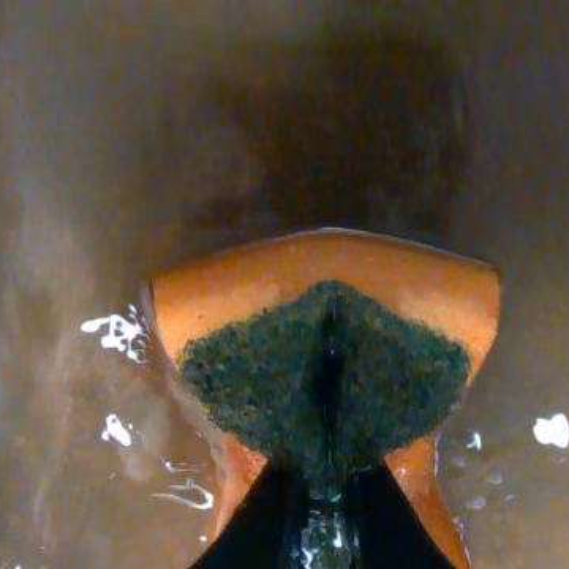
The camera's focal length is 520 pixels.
### Estimate the gripper-frame move that brings the fingertips to the sponge at (x=326, y=372). Reply in plain English.
0.00 meters to the right, 0.03 meters up and 0.01 meters back, relative to the hand.

